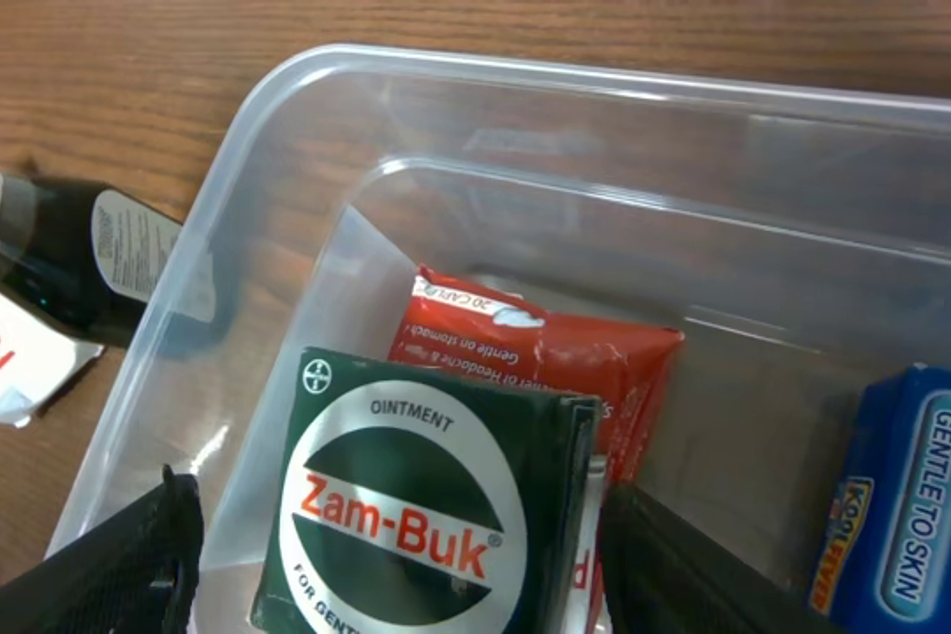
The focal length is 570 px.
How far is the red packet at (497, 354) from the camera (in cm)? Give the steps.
True span ≈ 6.4 cm
Edges: (402, 323), (658, 408)
Apparent span = √((658 - 402)² + (408 - 323)²) = 270 px
Distance from the camera = focal length · true span / apparent span = 570 · 6.4 / 270 = 13.5 cm
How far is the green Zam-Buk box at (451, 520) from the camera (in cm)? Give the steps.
True span ≈ 5.7 cm
Edges: (279, 488), (579, 544)
Apparent span = √((579 - 279)² + (544 - 488)²) = 305 px
Distance from the camera = focal length · true span / apparent span = 570 · 5.7 / 305 = 10.7 cm
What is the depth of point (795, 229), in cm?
9.8
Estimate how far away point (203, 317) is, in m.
0.109
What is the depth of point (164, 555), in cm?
7.9
